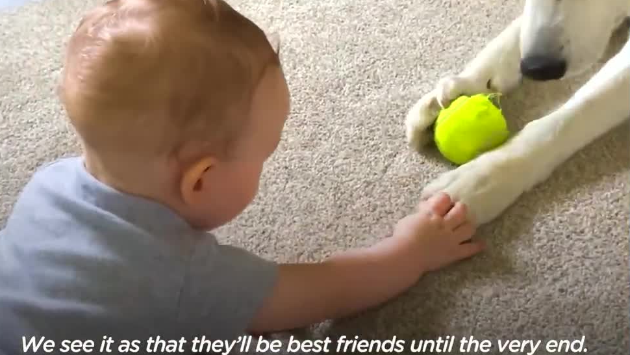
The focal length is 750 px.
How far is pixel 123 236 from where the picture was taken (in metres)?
0.66

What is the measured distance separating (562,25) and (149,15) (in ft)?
1.89

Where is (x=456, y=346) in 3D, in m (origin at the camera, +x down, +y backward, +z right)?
(0.16, -0.73, 0.14)

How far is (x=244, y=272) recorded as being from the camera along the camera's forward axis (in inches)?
27.7

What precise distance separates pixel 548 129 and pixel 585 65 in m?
0.15

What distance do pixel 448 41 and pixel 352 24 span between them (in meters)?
0.15

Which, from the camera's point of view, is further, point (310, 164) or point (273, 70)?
point (310, 164)

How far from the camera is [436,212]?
32.9 inches

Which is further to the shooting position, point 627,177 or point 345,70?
point 345,70

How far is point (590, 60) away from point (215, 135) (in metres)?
0.57

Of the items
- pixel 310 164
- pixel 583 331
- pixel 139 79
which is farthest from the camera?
pixel 310 164

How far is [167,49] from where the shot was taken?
60cm

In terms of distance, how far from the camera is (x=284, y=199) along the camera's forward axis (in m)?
0.89

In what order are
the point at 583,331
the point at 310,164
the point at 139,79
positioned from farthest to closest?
the point at 310,164 → the point at 583,331 → the point at 139,79

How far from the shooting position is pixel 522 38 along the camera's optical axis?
3.29ft

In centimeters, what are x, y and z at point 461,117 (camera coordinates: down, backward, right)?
(-7, -90, 17)

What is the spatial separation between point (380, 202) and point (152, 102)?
353 mm

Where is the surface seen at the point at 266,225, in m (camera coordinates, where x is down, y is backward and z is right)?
(0.06, -0.87, -0.06)

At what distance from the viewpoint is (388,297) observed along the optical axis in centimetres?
77

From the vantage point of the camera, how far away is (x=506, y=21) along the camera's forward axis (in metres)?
1.09

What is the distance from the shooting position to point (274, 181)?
35.8 inches

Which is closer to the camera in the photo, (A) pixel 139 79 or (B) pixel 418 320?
(A) pixel 139 79

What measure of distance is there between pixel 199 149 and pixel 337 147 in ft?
1.08
